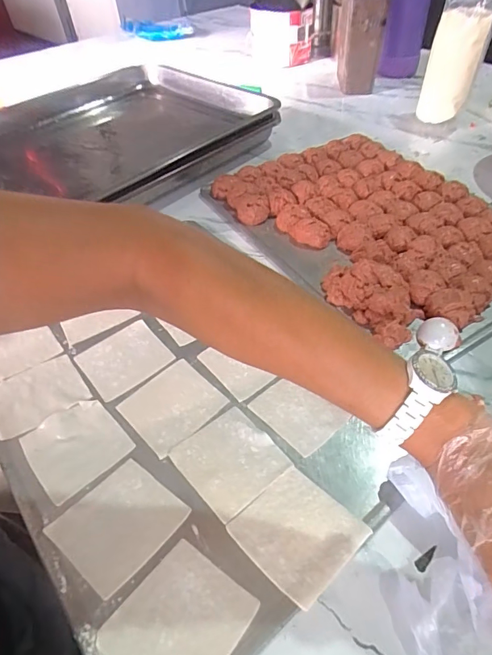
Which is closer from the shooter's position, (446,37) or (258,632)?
(258,632)

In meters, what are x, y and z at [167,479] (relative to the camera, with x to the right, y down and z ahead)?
(-0.067, 0.130, 0.362)

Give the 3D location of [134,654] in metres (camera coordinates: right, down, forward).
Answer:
(-0.072, 0.214, 0.277)

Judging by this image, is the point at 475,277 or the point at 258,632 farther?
the point at 475,277

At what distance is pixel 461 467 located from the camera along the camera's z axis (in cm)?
23.6

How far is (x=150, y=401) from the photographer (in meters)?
0.419

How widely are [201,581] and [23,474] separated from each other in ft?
0.594

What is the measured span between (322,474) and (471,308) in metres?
0.252

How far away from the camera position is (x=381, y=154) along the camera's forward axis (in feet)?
2.239

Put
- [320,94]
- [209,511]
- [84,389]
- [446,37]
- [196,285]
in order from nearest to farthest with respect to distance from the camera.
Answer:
[196,285] → [209,511] → [84,389] → [446,37] → [320,94]

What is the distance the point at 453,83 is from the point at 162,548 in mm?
848

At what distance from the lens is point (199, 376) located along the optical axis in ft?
1.441

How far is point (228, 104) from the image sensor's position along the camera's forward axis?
832 mm

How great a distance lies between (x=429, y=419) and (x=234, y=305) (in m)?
0.133

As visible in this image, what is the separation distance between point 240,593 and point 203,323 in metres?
0.200

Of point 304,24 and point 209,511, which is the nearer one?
point 209,511

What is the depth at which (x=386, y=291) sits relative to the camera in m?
0.459

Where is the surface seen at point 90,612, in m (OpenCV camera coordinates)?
(-0.107, 0.198, 0.295)

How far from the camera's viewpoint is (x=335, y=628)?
0.920 ft

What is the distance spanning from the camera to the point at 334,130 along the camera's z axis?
32.63 inches

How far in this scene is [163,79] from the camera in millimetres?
879

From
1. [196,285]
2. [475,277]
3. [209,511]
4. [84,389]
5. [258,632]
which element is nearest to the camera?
[196,285]

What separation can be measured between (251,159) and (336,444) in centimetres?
57.7
